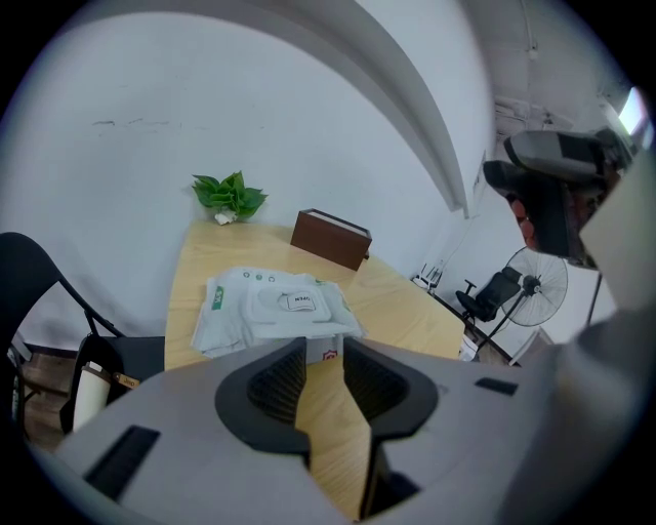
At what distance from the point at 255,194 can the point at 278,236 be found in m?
0.150

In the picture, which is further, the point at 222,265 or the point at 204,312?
the point at 222,265

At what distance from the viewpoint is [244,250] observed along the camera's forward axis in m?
0.319

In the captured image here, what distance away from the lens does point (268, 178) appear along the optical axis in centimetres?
43.7

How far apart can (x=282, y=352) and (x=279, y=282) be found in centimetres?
12.6

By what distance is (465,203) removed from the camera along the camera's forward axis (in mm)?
1420

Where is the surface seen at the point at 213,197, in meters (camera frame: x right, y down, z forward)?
(-0.296, -0.169, 0.328)

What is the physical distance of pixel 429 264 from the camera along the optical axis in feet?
6.643

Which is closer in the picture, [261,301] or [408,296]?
[261,301]

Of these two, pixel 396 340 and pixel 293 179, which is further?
pixel 293 179

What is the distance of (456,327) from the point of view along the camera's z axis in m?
0.332

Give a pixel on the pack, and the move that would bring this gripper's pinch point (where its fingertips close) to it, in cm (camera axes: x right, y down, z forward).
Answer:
(272, 304), offset (-7.2, -0.6, 5.8)

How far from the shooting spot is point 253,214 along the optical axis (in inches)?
18.59

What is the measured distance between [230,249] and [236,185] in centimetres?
18.6

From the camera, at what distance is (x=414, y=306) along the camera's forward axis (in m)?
0.361

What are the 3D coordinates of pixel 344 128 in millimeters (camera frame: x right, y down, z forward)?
(61, -501, 470)

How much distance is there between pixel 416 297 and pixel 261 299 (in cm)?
41.4

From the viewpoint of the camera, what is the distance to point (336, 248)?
16.07 inches
